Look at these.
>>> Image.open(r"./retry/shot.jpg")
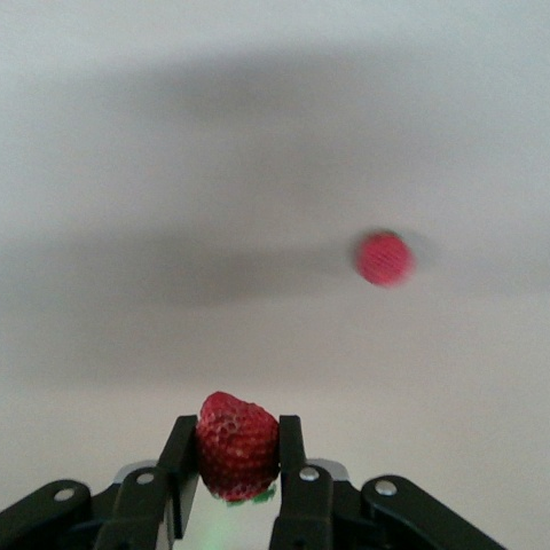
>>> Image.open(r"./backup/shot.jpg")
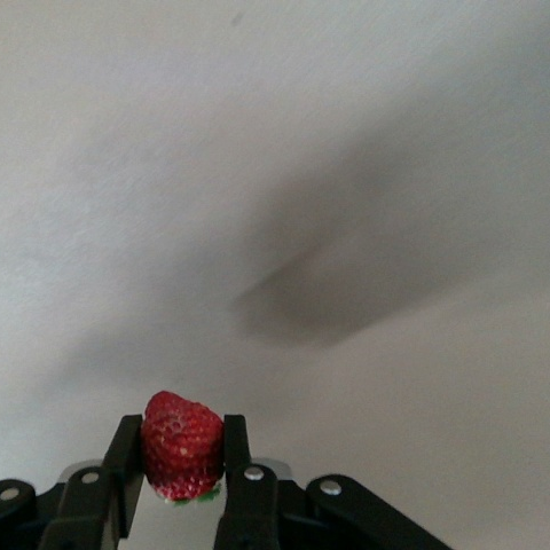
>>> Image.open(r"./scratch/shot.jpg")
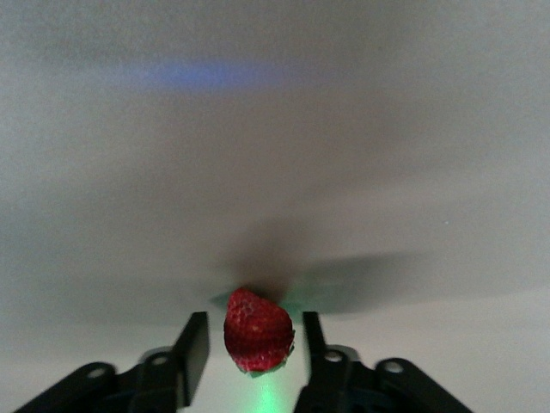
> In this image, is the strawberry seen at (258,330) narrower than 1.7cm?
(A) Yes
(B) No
(B) No
